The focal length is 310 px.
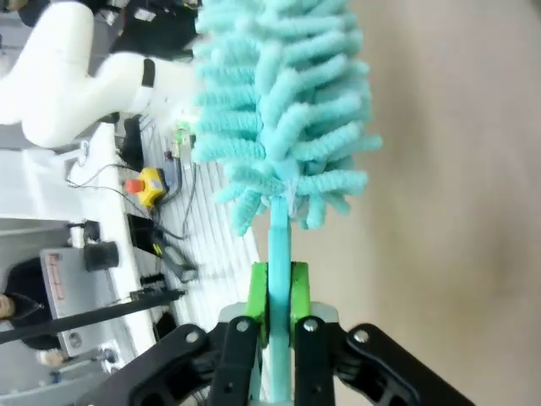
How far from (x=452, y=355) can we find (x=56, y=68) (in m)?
0.635

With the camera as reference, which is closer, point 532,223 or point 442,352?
point 532,223

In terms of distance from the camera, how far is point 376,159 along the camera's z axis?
289 millimetres

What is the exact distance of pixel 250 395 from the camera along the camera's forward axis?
2.95 inches

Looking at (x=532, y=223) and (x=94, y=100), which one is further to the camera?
(x=94, y=100)

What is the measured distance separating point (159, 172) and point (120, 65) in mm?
377

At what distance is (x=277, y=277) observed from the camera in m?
0.122

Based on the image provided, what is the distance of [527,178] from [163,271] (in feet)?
2.632

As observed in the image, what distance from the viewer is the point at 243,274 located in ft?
2.036

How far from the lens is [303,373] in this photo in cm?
8.1

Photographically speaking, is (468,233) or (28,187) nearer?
(468,233)

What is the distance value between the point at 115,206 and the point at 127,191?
0.092 meters

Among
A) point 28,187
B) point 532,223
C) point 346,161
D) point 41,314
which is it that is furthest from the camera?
point 41,314

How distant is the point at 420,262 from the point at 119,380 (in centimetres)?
27.0

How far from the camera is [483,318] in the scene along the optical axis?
0.735ft

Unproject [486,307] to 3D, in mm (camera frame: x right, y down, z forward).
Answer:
(201, 91, 222)

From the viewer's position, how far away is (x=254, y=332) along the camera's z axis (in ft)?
0.326

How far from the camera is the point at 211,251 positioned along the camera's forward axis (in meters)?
0.682

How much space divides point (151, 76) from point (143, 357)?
1.675 feet

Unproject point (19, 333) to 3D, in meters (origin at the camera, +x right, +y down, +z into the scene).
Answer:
(-0.395, 0.198, 0.336)

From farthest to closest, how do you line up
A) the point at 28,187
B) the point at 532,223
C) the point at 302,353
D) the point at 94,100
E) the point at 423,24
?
the point at 28,187 → the point at 94,100 → the point at 423,24 → the point at 532,223 → the point at 302,353

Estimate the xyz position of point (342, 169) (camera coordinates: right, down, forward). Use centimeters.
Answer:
(2.7, -1.4, 11.0)

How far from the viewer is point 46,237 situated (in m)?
2.016
